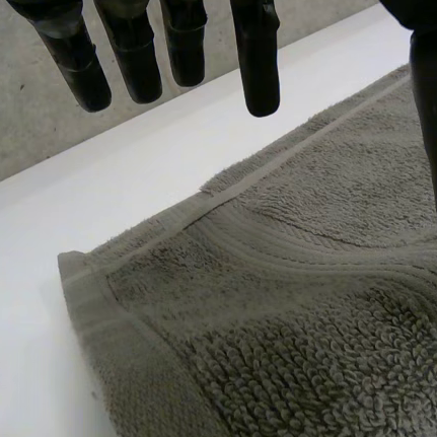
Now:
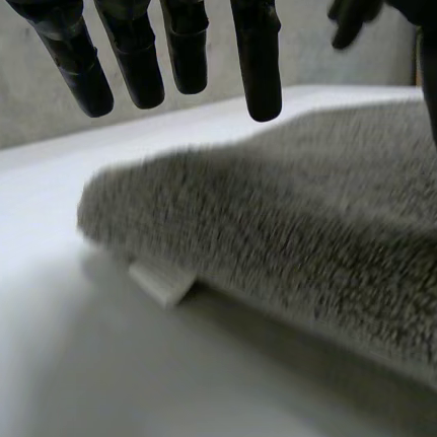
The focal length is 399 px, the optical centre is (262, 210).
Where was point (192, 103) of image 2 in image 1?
[322, 25]
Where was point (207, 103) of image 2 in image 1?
[334, 22]
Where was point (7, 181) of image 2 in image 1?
[224, 106]
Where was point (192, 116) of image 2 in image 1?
[329, 35]
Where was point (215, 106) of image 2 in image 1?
[344, 23]
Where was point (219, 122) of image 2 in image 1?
[360, 34]
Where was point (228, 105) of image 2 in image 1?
[356, 20]
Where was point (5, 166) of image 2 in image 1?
[209, 98]
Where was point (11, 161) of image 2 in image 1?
[209, 95]
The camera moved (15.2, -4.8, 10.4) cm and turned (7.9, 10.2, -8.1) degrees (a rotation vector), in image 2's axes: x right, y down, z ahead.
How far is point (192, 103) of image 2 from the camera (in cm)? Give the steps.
Match in image 1: (322, 25)
Lens distortion: small
Corrected for the turn = (322, 25) rotated by (-7.9, -10.2, 8.1) degrees = (269, 95)
Shift in x = 269 - 192 = 77 px
Pixels from centre = 269 - 262 = 7 px
Depth = (focal length * move right - pixels from centre * move ahead) / shift = (399 * 15.2 - 7 * 10.4) / 77 = (6064.8 - 72.8) / 77 = 5992 / 77 = 77.8 cm
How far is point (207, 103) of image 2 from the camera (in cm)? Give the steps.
Match in image 1: (334, 22)
Lens distortion: small
Corrected for the turn = (334, 22) rotated by (-7.9, -10.2, 8.1) degrees = (281, 95)
Shift in x = 281 - 207 = 74 px
Pixels from centre = 281 - 262 = 19 px
Depth = (focal length * move right - pixels from centre * move ahead) / shift = (399 * 15.2 - 19 * 10.4) / 74 = (6064.8 - 197.6) / 74 = 5867.2 / 74 = 79.3 cm
